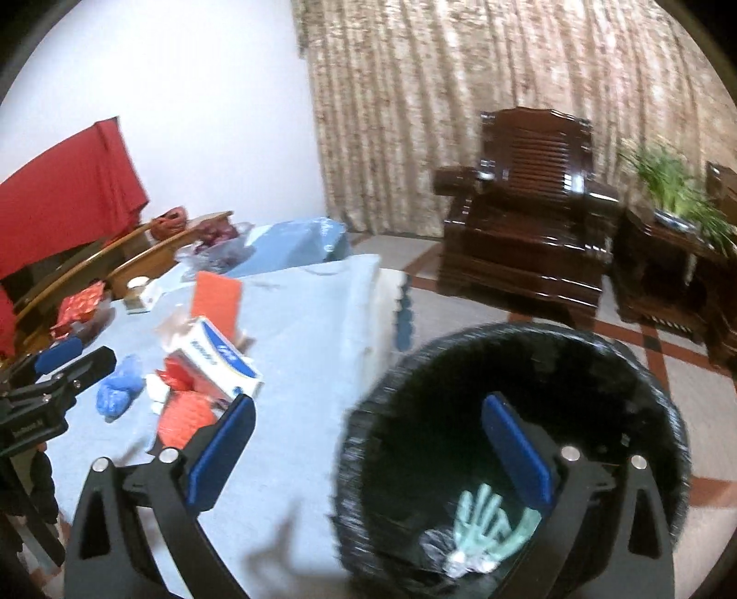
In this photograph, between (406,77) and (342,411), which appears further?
(406,77)

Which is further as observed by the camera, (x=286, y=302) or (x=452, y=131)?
(x=452, y=131)

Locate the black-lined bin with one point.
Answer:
[642,372]

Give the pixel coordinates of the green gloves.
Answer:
(491, 519)

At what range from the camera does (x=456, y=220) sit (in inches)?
47.18

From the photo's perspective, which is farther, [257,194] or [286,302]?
[257,194]

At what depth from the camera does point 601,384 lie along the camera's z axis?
9.02 inches

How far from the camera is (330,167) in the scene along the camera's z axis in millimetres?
2370

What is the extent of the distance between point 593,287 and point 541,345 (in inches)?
36.68

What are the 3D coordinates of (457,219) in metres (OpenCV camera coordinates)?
(0.406, -0.432, 1.199)

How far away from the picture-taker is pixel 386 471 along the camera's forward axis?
0.725ft

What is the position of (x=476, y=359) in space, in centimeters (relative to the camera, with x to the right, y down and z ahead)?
(12.0, 5.1, 29.6)

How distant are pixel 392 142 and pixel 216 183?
1.364 meters

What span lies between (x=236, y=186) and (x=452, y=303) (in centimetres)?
171.7

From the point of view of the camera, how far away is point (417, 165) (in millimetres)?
1933

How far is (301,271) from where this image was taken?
549 mm

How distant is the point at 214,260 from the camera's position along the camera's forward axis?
2.258ft

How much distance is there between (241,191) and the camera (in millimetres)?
1830

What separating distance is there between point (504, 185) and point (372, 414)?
5.378 ft
